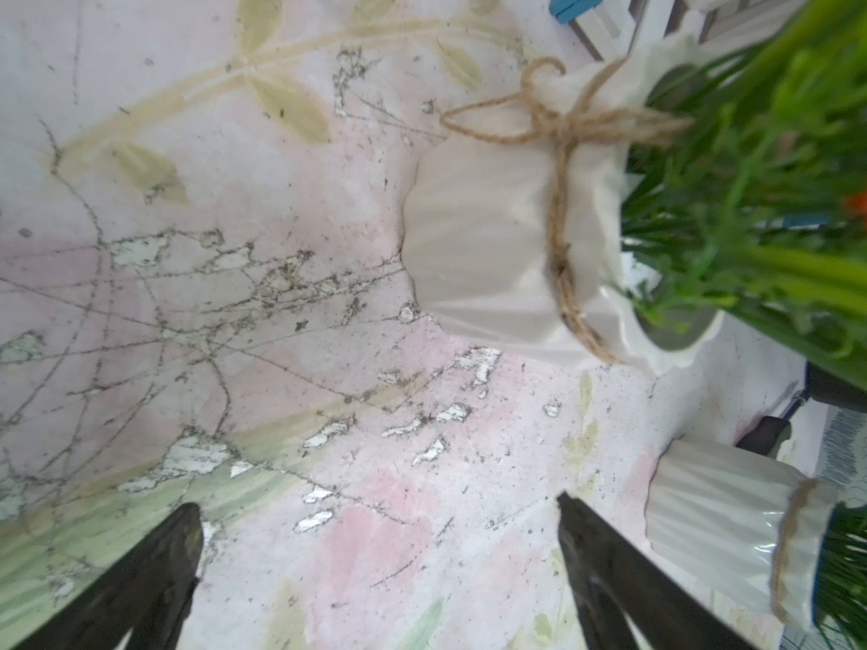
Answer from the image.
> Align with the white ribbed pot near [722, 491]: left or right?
right
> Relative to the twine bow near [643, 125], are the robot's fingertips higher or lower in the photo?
lower
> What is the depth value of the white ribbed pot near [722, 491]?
9.2 inches
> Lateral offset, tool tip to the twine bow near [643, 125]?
right: 2.2 inches
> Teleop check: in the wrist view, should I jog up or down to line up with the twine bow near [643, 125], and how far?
up: 3.4 inches
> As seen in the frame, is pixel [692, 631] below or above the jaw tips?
below
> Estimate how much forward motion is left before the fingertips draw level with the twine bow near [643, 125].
0.9 inches
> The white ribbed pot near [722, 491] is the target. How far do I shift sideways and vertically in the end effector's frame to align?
right: 8.6 inches, down: 4.4 inches
